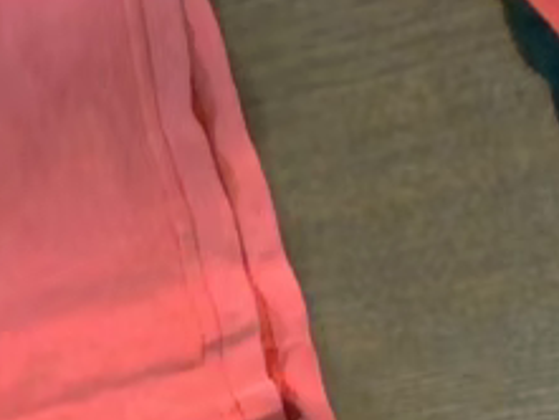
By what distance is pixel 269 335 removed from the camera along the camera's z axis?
9.53 inches

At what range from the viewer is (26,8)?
274mm

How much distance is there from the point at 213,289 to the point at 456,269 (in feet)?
0.24

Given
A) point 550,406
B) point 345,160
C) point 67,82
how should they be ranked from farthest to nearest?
1. point 67,82
2. point 345,160
3. point 550,406

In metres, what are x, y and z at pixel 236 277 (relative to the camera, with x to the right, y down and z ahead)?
(-0.012, 0.020, 0.246)

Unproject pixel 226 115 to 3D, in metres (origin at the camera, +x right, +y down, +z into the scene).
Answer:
(-0.015, -0.028, 0.254)

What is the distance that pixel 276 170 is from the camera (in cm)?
24.8

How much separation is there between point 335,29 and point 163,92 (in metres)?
0.06

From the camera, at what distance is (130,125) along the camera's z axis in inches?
10.27

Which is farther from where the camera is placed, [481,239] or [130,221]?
[130,221]

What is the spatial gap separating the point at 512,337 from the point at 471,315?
1.3cm

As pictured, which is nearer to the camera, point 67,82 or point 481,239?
point 481,239

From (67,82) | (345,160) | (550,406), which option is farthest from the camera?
(67,82)

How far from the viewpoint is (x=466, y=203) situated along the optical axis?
0.766ft

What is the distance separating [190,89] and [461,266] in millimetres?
98

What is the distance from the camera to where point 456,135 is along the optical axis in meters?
0.24

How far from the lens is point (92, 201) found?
26.1 centimetres

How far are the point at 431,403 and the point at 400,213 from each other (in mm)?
55

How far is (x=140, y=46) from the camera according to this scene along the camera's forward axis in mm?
262

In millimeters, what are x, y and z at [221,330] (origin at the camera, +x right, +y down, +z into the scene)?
(-17, 36, 245)

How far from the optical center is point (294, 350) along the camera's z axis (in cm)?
24.0

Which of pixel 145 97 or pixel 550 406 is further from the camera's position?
pixel 145 97
